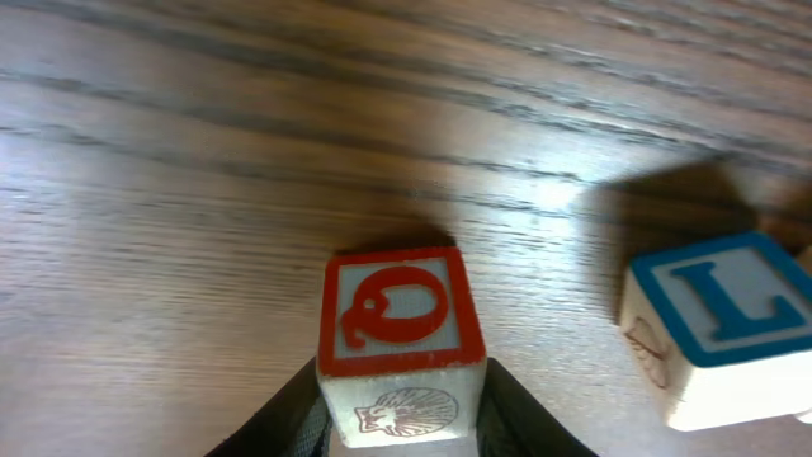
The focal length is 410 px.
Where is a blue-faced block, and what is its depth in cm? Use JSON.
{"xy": [717, 293], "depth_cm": 8.6}
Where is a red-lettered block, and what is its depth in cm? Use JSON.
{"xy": [401, 348], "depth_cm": 7.5}
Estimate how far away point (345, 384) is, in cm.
7.3
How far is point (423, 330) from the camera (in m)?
0.077
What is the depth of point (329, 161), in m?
0.076
